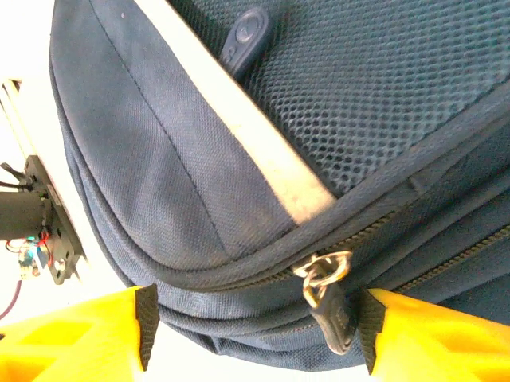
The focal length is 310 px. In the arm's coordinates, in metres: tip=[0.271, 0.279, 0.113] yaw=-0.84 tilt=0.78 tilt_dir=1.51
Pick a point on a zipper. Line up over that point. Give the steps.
Zipper: at (504, 232)
Where the gripper would land: (257, 302)
Gap right in the image: about 0.060 m
Gap up in the image: about 0.022 m
Image right, in the arm's axes = (cos(yaw), sin(yaw)) = (cos(-0.84), sin(-0.84)) = (0.667, -0.745)
Image up, in the arm's axes = (-sin(yaw), cos(yaw)) = (0.745, 0.667)
Move = gap right * image right + gap up * image up = 0.060 * (0.667, -0.745) + 0.022 * (0.745, 0.667) = (0.056, -0.030) m
Goal = tip + move = (0.271, 0.279) + (0.056, -0.030) = (0.327, 0.249) m
Distance to move = sqrt(0.056^2 + (-0.030)^2) = 0.064 m
Lined up before the move (within 0.02 m)? 0.064 >= 0.02, so no
